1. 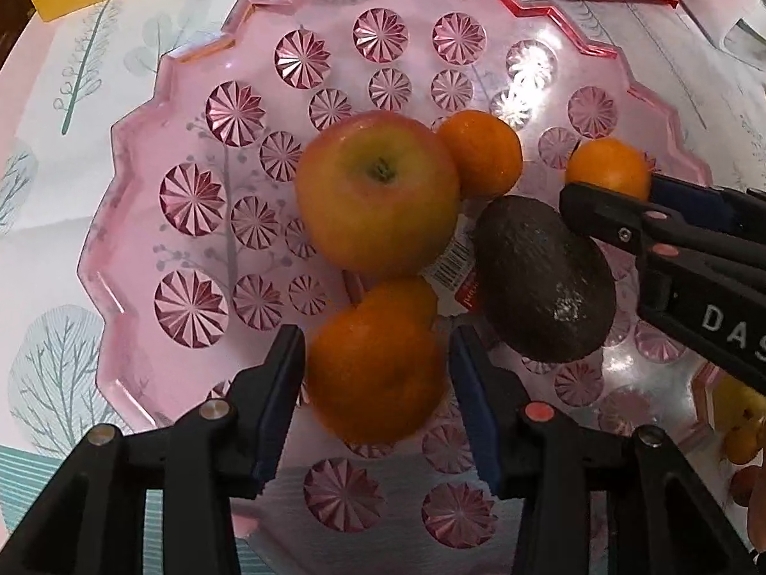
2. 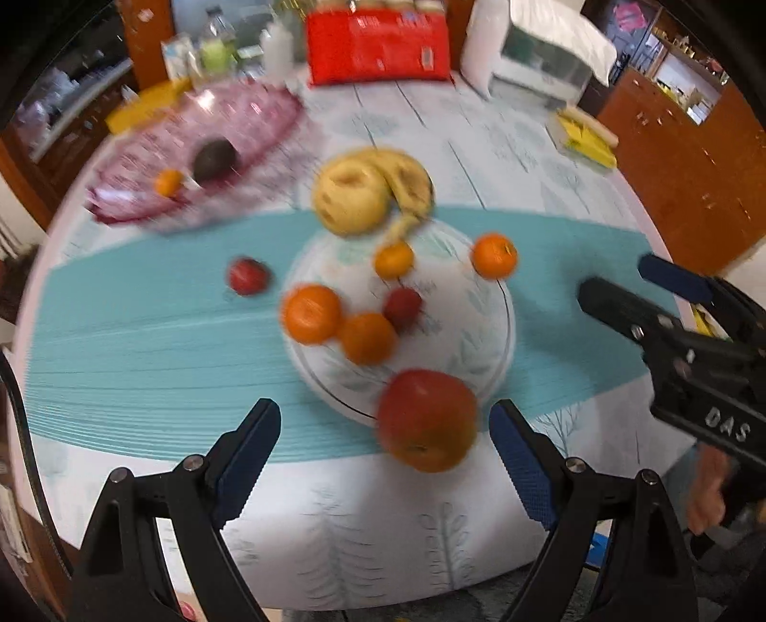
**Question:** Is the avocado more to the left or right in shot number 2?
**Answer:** left

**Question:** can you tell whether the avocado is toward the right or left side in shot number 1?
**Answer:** right

